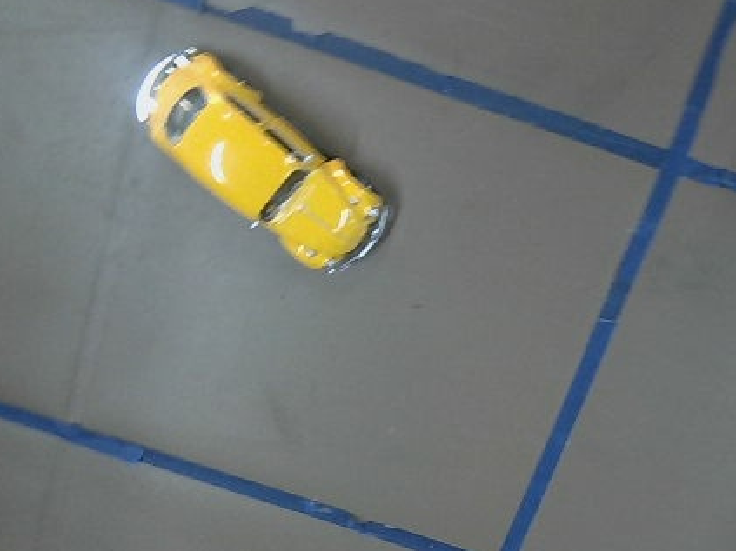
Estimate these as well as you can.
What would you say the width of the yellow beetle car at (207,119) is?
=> around 47 mm
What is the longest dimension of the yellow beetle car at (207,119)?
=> around 135 mm
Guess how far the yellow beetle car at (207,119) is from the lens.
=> around 353 mm
